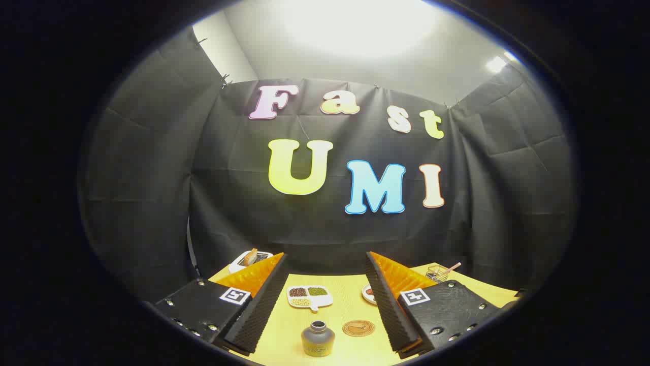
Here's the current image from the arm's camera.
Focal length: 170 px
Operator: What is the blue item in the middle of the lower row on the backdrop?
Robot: The letter M
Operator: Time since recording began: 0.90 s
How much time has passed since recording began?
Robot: 0.90 s
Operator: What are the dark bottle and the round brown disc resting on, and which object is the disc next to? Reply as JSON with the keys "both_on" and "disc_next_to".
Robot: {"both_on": "table", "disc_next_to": "dark bottle"}
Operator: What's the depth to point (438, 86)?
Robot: Around 41.7 inches.
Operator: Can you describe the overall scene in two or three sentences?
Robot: A two-jawed gripper reaches over a light wooden table holding a dark bottle, a few dishes and a round brown disc. Behind the table hangs a black cloth with large colourful letters on it. The view is a round fisheye image with a bright light overhead.
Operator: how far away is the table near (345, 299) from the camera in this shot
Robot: Looks like 18.9 inches.
